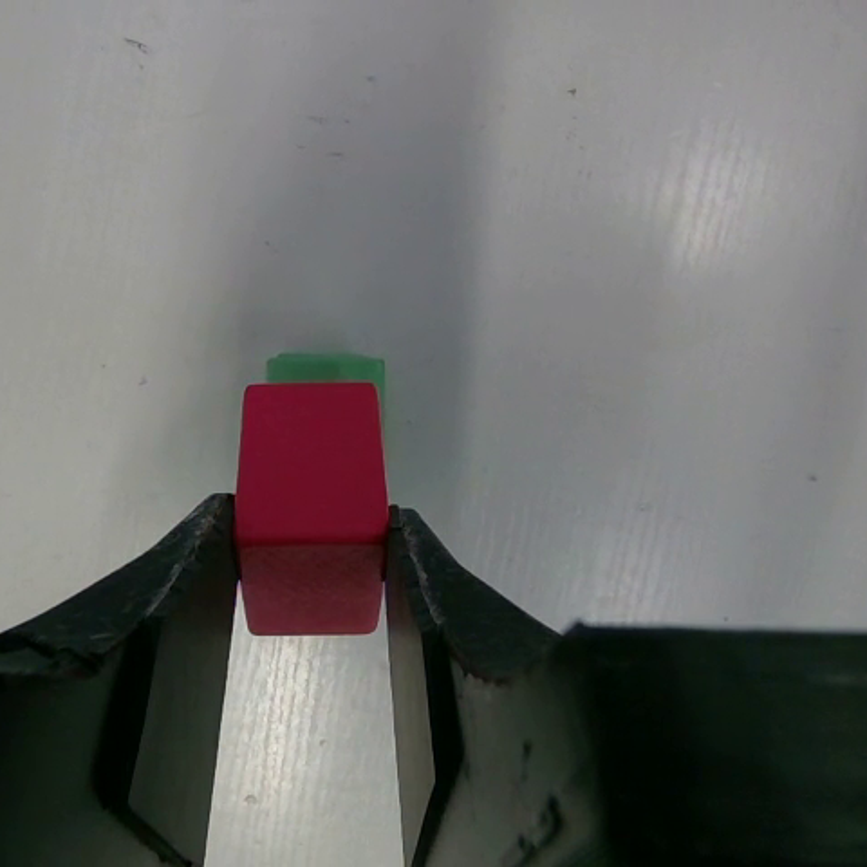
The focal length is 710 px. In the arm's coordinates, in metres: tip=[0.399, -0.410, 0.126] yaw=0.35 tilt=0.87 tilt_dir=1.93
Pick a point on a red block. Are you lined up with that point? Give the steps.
Red block: at (311, 470)
Where the gripper would land if lowered straight down: (312, 519)
Offset right in the picture ≈ 0.001 m
Offset up in the picture ≈ 0.010 m
Picture right, in the arm's axes = (cos(yaw), sin(yaw)) = (cos(0.35), sin(0.35)) = (0.939, 0.343)
Picture up, in the arm's axes = (-sin(yaw), cos(yaw)) = (-0.343, 0.939)
Move = offset right × picture right + offset up × picture up = 0.001 × (0.939, 0.343) + 0.010 × (-0.343, 0.939) = (-0.002, 0.010) m
Goal = tip + move = (0.399, -0.410) + (-0.002, 0.010) = (0.397, -0.400) m
Length of the move = √((-0.002)² + 0.010²) = 0.010 m
Lined up (within 0.02 m)? 0.010 < 0.02, so yes
